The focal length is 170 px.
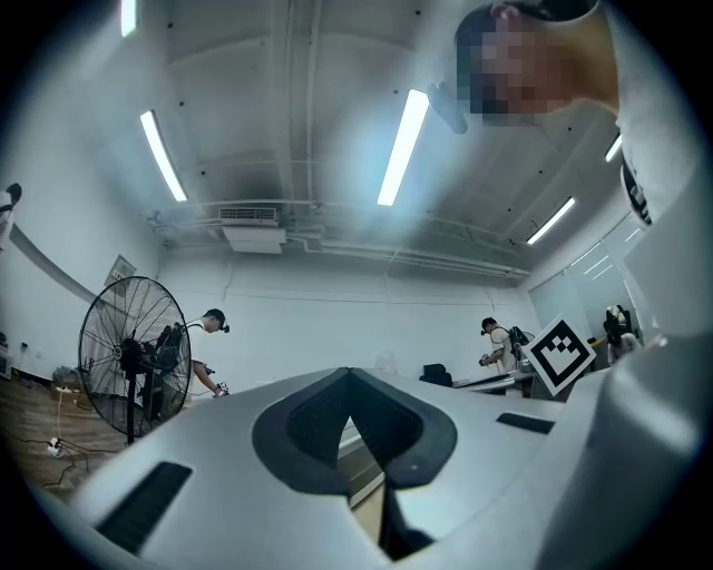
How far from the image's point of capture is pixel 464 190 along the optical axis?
2.521 meters

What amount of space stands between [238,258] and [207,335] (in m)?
1.397

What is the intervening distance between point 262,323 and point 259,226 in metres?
1.397

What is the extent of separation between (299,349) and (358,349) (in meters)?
0.818

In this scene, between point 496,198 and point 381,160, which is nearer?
point 381,160

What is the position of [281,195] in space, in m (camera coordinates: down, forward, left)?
(-1.397, 2.309, 1.156)

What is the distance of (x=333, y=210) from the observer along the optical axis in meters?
2.674

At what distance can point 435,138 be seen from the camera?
1.797 m

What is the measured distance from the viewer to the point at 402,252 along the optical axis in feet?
8.133

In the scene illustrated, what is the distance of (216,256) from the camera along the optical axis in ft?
8.335

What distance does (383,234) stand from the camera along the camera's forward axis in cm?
306.4

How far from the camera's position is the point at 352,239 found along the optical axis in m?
2.834

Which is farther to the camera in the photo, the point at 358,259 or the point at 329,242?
the point at 358,259

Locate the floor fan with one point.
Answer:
(132,356)

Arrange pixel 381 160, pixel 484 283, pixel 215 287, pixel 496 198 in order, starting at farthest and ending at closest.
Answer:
1. pixel 484 283
2. pixel 496 198
3. pixel 215 287
4. pixel 381 160

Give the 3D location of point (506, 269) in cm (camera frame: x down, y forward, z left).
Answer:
(-32.4, 294.3, -331.1)

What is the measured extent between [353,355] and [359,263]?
5.228ft

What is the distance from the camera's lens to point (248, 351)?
1987 millimetres
